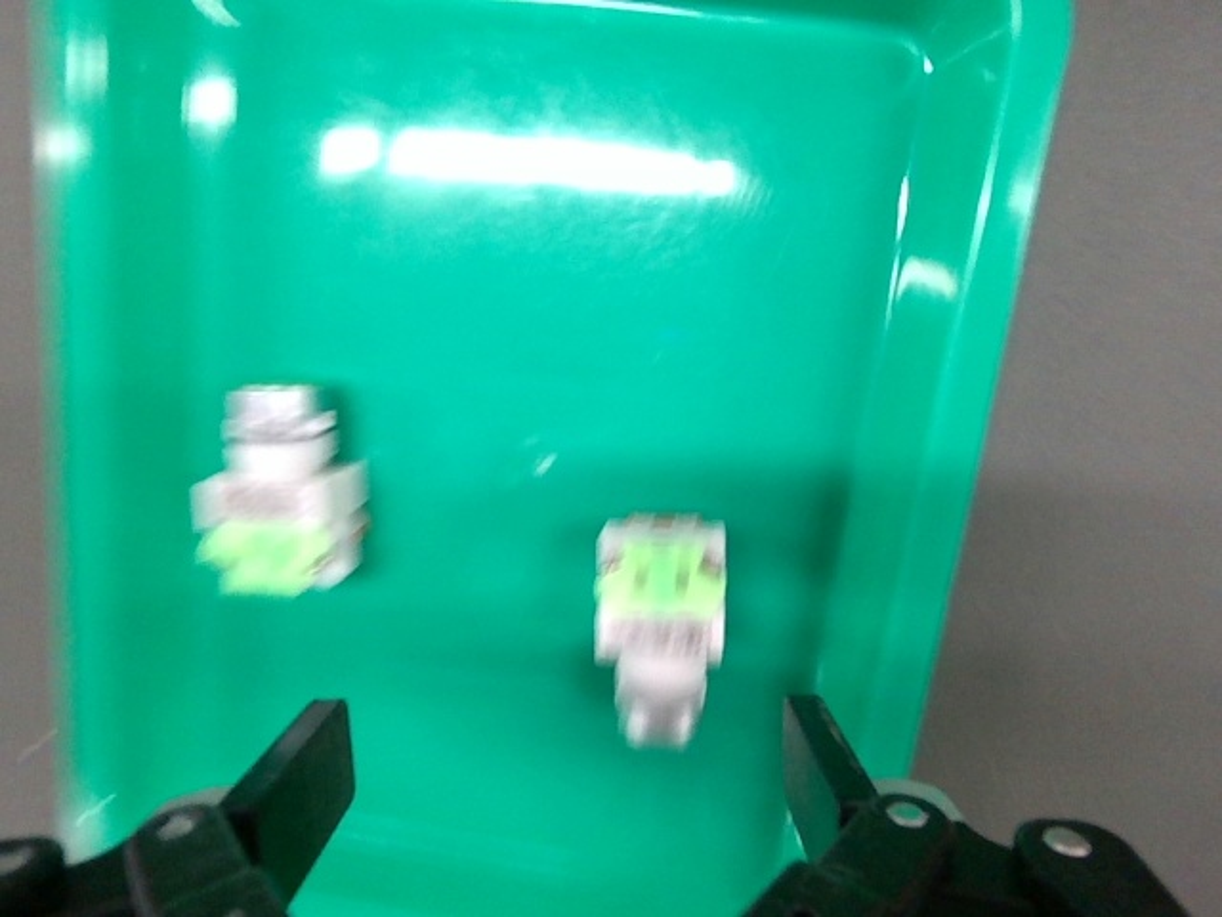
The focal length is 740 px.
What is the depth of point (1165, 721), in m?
0.242
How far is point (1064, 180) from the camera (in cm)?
21.3
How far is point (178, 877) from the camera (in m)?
0.093
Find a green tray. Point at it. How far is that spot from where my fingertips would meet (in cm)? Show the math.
Where the fingertips would meet: at (570, 746), depth ≈ 16.4 cm
Green tray: at (684, 258), depth ≈ 22.5 cm
Ahead = object depth - fingertip depth = 22.5 - 16.4 = 6.1 cm
Right of the fingertips ≈ 3.1 cm
Down from the fingertips ≈ -12.6 cm
Total distance = sqrt(ahead^2 + right^2 + down^2) = sqrt(6.1^2 + 3.1^2 + (-12.6)^2) = 14.3 cm
